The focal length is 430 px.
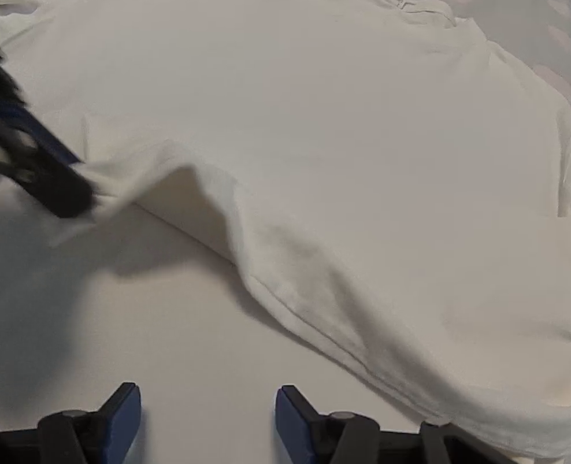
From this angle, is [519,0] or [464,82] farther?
[519,0]

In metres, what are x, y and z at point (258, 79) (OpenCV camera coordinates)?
(-0.015, -0.102, 0.276)

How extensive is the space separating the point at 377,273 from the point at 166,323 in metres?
0.105

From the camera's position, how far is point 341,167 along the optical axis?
0.245m

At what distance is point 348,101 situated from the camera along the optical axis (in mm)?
275

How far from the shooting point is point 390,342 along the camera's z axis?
184 millimetres

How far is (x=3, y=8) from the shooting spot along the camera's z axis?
32.1 centimetres

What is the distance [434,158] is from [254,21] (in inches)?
6.86

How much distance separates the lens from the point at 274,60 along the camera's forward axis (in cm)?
28.8

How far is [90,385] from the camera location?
6.66 inches

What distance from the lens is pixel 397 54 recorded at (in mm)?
315

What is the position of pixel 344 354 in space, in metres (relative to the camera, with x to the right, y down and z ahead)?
(0.027, 0.054, 0.188)

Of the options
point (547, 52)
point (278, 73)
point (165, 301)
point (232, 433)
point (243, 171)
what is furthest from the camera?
point (547, 52)

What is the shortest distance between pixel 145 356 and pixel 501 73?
0.360 meters

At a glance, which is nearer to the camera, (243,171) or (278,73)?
(243,171)

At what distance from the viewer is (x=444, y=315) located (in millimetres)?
206

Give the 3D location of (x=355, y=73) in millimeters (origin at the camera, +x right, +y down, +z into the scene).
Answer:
(53, -114, 293)

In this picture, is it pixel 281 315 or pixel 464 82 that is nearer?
pixel 281 315

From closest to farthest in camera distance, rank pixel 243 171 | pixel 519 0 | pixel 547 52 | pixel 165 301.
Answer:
1. pixel 165 301
2. pixel 243 171
3. pixel 547 52
4. pixel 519 0

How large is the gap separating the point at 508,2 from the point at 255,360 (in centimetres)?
54.9

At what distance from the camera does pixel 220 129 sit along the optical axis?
0.816ft

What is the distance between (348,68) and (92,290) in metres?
0.227

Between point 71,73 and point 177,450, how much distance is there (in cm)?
25.4
